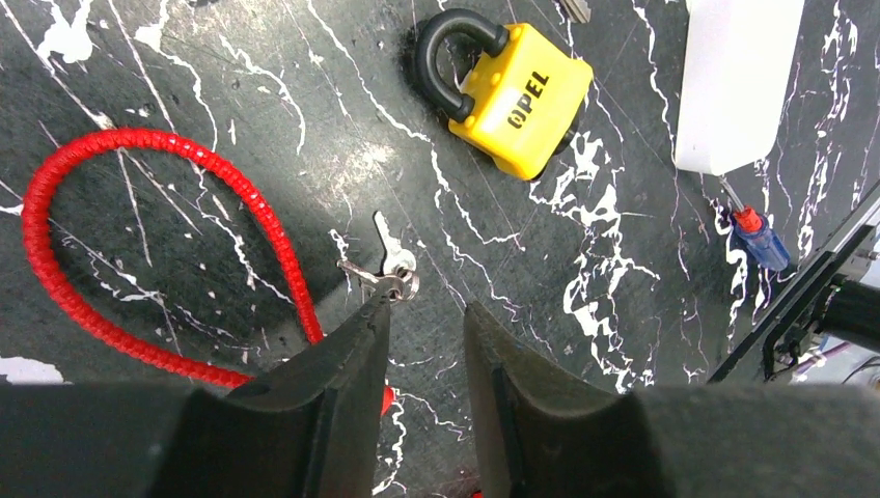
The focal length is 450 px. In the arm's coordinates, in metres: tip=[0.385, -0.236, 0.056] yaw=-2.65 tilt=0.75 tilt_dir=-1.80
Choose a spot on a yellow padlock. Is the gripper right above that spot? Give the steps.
Yellow padlock: at (515, 113)
Where the gripper would land: (376, 270)
Offset right in the image ~ 0.045 m
Offset up in the image ~ 0.060 m
Image right, in the arm's axes = (cos(yaw), sin(yaw)) = (cos(-2.65), sin(-2.65)) = (-0.882, -0.472)
Image up, in the arm's axes = (-sin(yaw), cos(yaw)) = (0.472, -0.882)
Move = offset right * image right + offset up * image up = 0.045 * (-0.882, -0.472) + 0.060 * (0.472, -0.882) = (-0.011, -0.074) m
Goal = tip + move = (0.385, -0.236) + (-0.011, -0.074) = (0.374, -0.310) m
Length of the move = sqrt((-0.011)**2 + (-0.074)**2) = 0.075 m
Lined up (within 0.02 m)? 0.075 >= 0.02, so no
